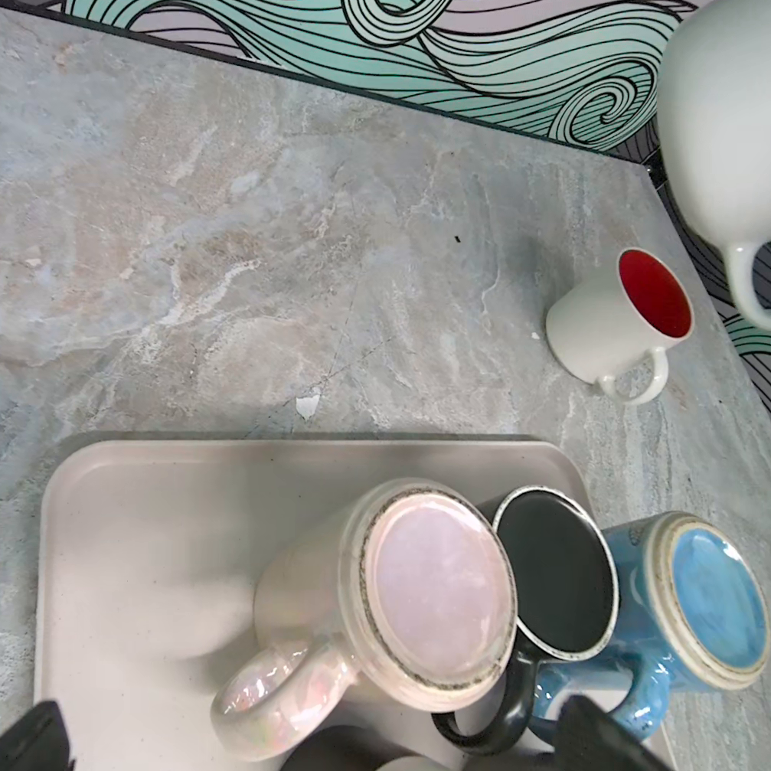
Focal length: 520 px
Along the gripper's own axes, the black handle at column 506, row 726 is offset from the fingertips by 9.2 cm to the right, 13.9 cm down and 9.2 cm forward.
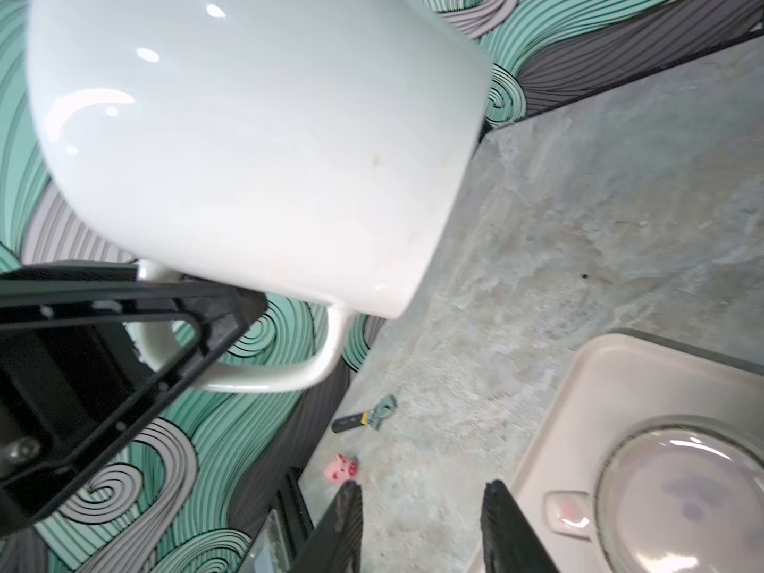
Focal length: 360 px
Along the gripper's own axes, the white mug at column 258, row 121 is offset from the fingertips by 3.3 cm to the left, 8.5 cm up and 1.8 cm forward.
